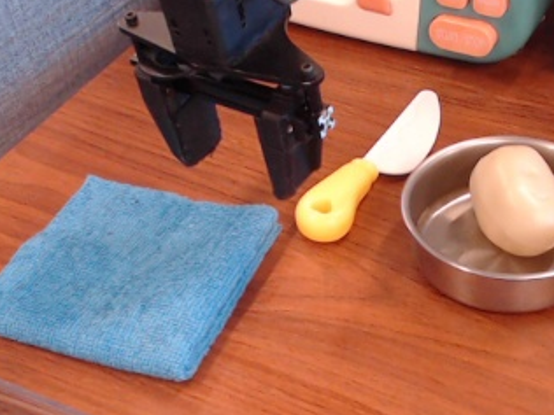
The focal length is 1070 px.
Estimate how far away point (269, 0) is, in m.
0.430
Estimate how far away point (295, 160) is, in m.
0.437
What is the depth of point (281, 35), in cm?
43.0
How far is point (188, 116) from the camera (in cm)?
47.3
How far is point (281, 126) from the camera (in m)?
0.422
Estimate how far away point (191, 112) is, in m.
0.474
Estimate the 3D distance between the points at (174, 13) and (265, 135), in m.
0.059
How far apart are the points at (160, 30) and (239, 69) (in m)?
0.049
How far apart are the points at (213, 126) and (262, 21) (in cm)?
7.4
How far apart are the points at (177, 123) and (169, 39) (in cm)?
4.3
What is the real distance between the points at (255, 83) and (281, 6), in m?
0.033
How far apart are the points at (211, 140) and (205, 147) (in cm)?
0.4
